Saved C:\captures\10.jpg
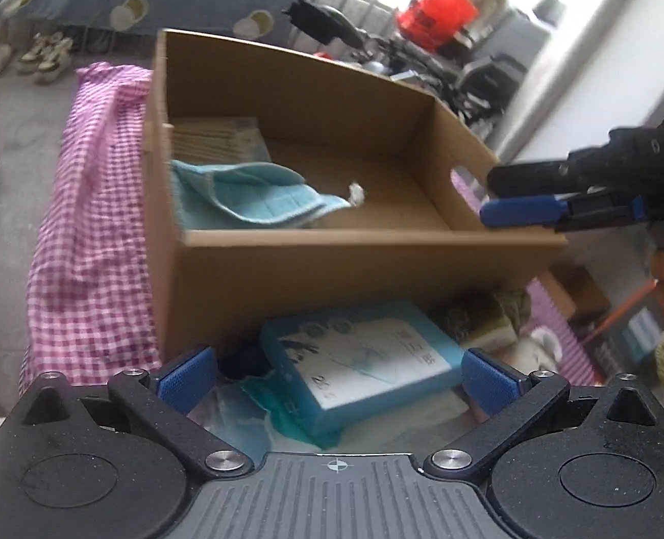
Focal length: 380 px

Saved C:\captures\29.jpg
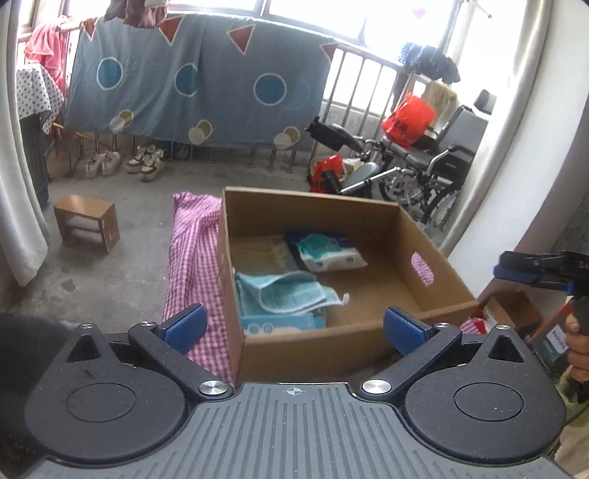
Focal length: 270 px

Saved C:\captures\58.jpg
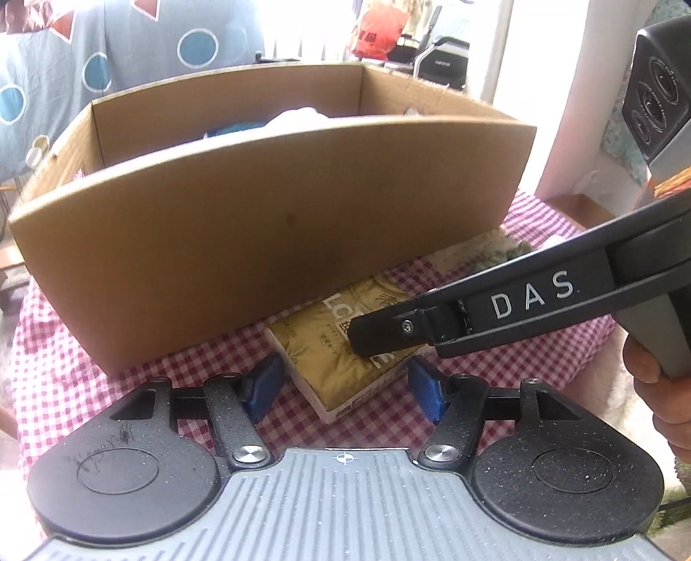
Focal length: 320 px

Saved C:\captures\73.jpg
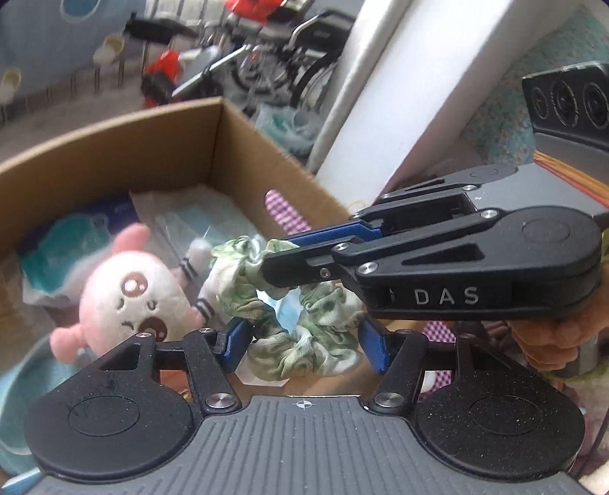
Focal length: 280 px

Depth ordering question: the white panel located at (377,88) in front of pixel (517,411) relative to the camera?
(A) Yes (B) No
B
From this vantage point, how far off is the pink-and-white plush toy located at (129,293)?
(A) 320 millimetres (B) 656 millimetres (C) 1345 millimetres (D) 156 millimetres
D
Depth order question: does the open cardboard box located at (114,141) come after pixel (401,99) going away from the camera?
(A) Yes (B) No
B
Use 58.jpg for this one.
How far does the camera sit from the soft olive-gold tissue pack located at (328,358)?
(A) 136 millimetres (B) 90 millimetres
A
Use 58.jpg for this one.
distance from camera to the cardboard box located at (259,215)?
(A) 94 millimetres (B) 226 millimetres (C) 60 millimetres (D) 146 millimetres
D
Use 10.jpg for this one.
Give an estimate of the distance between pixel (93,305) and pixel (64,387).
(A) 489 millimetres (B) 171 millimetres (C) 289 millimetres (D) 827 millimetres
B
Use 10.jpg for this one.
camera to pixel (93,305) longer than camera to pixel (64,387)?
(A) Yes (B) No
A
